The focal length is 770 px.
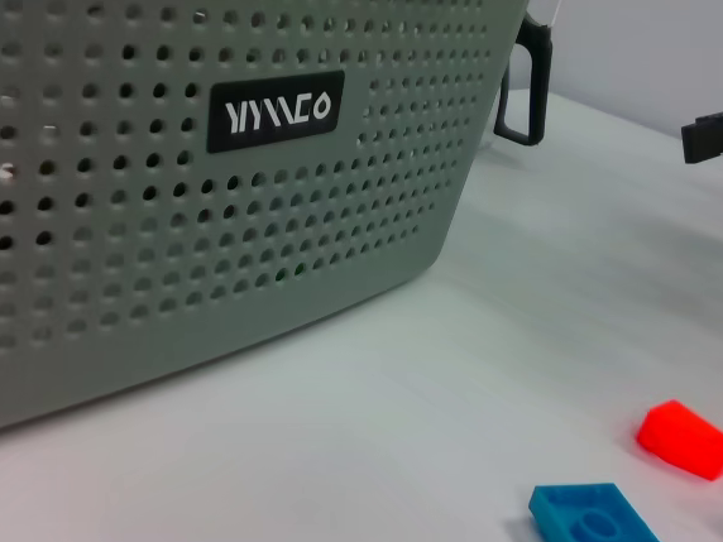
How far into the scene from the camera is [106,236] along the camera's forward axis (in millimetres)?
223

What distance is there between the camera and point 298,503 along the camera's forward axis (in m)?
0.244

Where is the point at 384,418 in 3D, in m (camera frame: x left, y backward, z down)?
(-0.009, -0.293, 0.057)

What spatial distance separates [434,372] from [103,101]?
0.184 meters

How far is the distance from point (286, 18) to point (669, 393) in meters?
0.248

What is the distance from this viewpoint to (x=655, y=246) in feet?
1.770

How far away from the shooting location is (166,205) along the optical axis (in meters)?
0.233

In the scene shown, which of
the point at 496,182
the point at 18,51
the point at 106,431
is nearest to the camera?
the point at 18,51

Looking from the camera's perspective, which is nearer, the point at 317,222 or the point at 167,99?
the point at 167,99

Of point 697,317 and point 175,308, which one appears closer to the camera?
point 175,308

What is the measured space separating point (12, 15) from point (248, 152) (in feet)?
0.279

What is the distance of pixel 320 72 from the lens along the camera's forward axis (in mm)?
257

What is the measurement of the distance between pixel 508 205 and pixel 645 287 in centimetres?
11.9

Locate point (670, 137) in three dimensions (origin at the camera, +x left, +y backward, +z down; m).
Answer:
(-0.354, -0.893, -0.154)

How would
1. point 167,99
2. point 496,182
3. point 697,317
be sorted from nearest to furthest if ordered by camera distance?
point 167,99
point 697,317
point 496,182

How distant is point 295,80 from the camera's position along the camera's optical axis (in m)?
0.249

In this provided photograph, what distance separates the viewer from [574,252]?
0.497m

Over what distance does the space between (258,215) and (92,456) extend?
0.309 feet

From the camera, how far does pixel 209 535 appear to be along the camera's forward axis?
225mm

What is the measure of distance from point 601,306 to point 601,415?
11.2 centimetres

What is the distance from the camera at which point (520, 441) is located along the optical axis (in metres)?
0.301

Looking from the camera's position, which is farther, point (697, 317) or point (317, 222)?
point (697, 317)

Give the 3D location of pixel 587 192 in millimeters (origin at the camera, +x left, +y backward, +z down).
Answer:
(-180, -619, -63)
